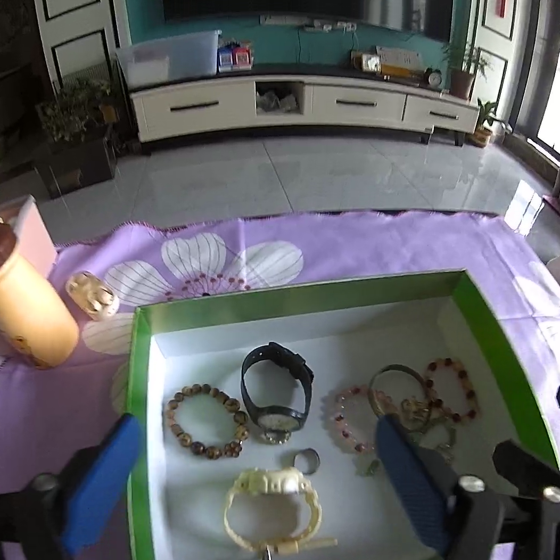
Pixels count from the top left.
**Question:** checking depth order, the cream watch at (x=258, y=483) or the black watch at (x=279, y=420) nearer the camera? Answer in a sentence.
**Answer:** Of the cream watch at (x=258, y=483) and the black watch at (x=279, y=420), the lower depth value goes to the cream watch.

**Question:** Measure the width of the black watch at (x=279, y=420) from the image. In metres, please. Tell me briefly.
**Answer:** Width-wise, the black watch at (x=279, y=420) comes in at 0.060 m.

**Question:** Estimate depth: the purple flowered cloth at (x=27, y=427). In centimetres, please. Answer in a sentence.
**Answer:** From the viewpoint of this photo, the purple flowered cloth at (x=27, y=427) is 24.1 cm away.

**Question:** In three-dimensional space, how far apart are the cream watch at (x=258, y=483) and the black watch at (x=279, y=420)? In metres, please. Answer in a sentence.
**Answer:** The cream watch at (x=258, y=483) and the black watch at (x=279, y=420) sit about 0.053 m from each other.

